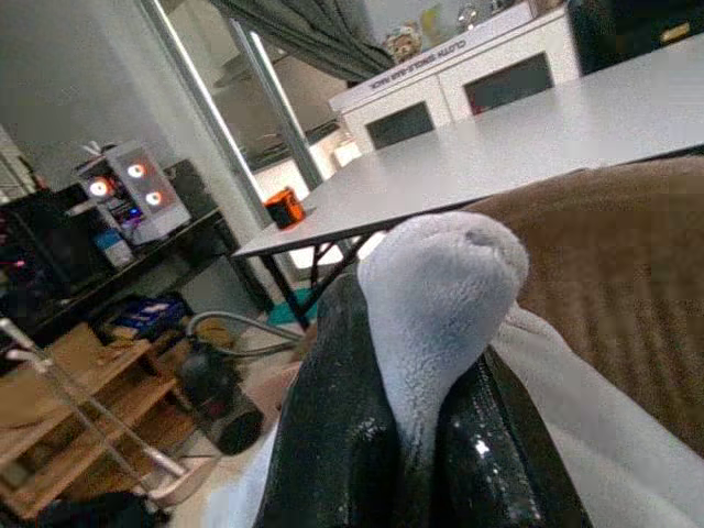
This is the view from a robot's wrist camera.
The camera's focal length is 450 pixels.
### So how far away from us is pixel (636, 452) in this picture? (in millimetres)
~96 mm

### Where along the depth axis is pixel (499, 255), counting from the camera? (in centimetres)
~6 cm

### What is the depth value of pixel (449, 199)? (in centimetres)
~77 cm

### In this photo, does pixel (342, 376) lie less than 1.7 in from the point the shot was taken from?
no

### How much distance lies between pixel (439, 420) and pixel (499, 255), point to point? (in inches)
~1 in

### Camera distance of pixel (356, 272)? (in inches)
~3 in

